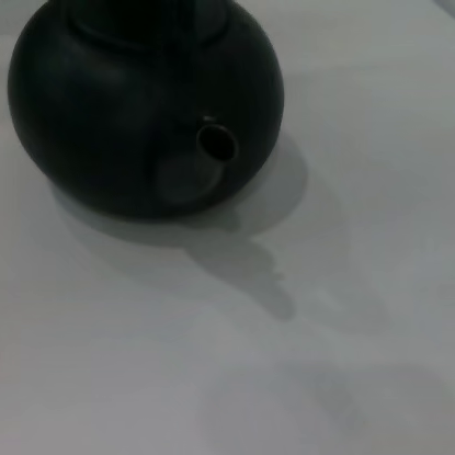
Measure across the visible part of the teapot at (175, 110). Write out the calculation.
Actual size ~ 12.0 cm
Opposite edges: (10, 110), (282, 110)
Size in the image = 282 - 10 = 272 px
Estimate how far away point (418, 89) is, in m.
0.418
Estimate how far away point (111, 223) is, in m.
0.312
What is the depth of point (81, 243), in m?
0.300
